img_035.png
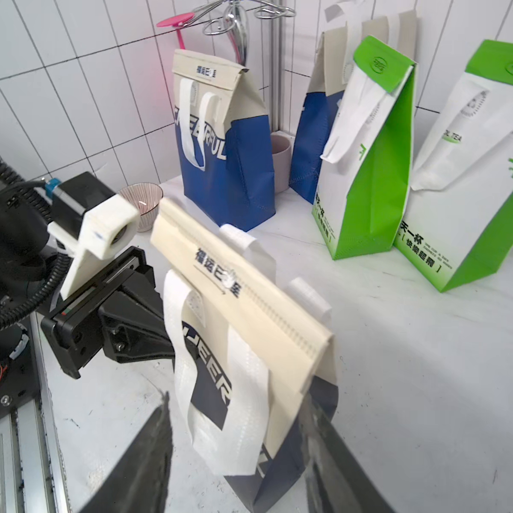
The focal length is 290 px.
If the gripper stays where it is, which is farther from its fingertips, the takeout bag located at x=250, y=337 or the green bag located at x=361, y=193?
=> green bag
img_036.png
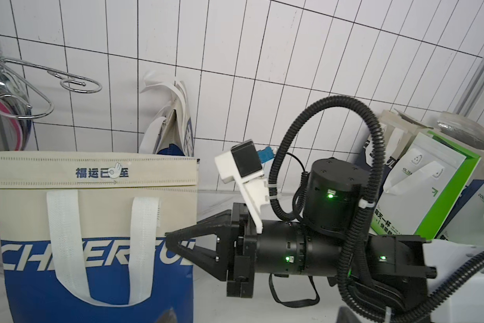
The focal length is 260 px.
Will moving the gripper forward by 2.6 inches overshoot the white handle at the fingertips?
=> No.
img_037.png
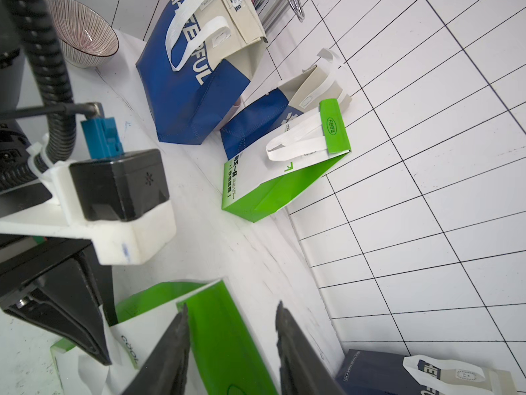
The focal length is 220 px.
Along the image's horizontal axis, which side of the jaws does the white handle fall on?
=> left
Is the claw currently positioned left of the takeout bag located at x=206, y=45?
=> No.
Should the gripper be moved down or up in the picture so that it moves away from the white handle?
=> down
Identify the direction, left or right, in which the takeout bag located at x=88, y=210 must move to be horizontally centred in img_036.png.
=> right
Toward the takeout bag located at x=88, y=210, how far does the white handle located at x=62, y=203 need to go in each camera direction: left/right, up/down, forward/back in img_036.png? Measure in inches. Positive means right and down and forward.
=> (0.9, 0.3, 0.3)
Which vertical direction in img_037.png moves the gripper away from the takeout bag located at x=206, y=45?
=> down
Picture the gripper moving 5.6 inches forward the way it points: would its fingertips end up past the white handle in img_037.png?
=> No.
